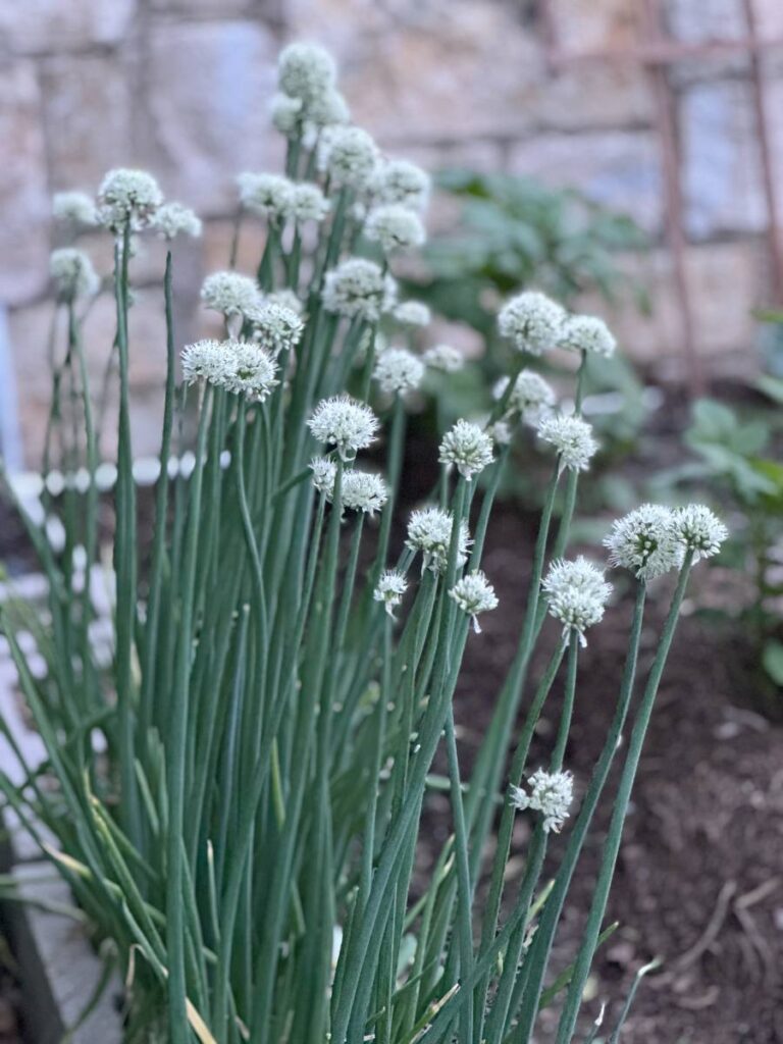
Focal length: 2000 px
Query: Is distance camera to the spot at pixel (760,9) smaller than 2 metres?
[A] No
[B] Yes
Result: [A] No
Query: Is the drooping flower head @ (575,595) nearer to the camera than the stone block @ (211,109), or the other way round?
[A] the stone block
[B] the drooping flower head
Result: [B] the drooping flower head
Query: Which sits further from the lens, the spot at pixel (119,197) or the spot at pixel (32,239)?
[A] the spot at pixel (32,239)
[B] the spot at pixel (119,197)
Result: [A] the spot at pixel (32,239)
